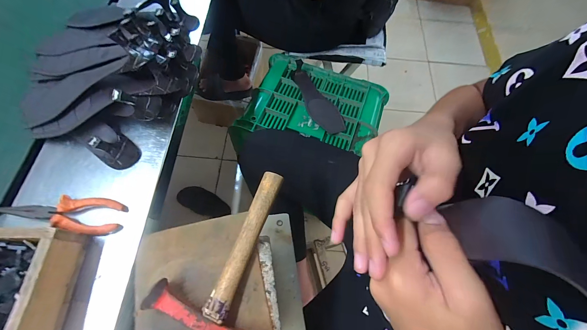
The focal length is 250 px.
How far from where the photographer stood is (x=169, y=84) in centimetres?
41.1

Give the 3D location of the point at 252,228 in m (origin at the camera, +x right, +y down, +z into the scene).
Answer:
(-0.054, 0.082, 0.329)

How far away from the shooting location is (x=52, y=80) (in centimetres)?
44.2

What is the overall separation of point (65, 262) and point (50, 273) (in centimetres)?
1.9

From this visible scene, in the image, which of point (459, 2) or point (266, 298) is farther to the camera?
point (459, 2)

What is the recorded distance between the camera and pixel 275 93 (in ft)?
2.44

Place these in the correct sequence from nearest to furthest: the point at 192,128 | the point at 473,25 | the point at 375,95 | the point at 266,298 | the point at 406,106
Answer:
the point at 266,298 < the point at 375,95 < the point at 192,128 < the point at 406,106 < the point at 473,25

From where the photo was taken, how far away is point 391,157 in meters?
0.19

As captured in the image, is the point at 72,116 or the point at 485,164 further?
the point at 72,116

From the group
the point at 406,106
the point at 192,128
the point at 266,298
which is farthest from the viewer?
the point at 406,106

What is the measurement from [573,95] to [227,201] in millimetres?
1138

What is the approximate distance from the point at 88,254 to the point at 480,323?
447 mm

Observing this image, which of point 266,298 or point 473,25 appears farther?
point 473,25

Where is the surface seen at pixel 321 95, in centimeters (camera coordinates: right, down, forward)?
(8.4, -20.8, 75.7)

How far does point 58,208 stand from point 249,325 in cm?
31.0

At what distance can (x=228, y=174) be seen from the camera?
1.23m

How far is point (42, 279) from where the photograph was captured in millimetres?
296

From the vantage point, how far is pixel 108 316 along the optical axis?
0.35 metres

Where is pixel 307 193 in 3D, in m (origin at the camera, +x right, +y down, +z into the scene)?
(0.033, 0.067, 0.584)

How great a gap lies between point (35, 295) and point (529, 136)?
54.2 centimetres

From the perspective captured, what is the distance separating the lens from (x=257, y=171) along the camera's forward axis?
0.58 metres

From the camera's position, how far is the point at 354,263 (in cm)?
19.8

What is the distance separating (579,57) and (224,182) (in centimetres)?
116.9
